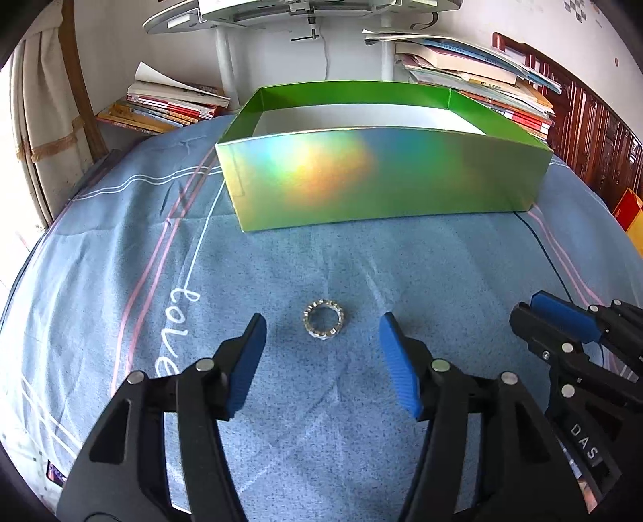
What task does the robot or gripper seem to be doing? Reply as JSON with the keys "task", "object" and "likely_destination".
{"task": "pick and place", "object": "ring", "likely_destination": "green box"}
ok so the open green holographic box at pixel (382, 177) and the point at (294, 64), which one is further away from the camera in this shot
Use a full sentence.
From the camera's viewpoint, the farther of the open green holographic box at pixel (382, 177) and the point at (294, 64) is the point at (294, 64).
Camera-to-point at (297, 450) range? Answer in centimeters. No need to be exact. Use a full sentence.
The range from the camera to the point at (297, 450) is 9 cm.
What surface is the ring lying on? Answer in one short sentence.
It is lying on a blue cloth with white lettering and thin pink and white lines.
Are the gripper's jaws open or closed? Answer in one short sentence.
The gripper's jaws are open.
